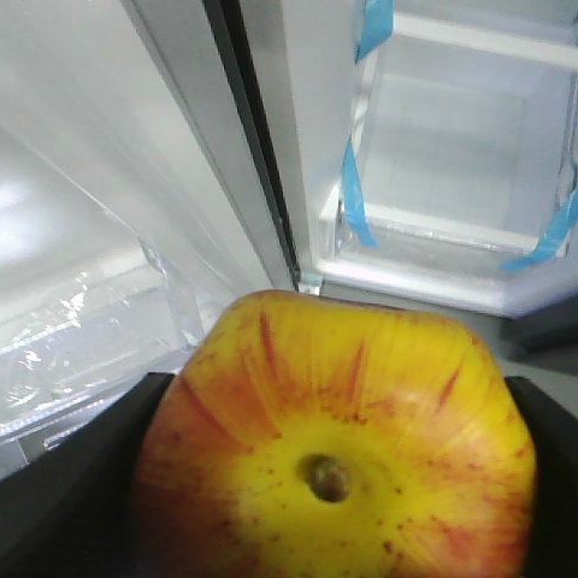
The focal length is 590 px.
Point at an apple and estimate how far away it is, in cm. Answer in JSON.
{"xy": [332, 438], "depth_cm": 9.0}
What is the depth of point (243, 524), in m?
0.087
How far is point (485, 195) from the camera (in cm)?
101.2
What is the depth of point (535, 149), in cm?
93.3
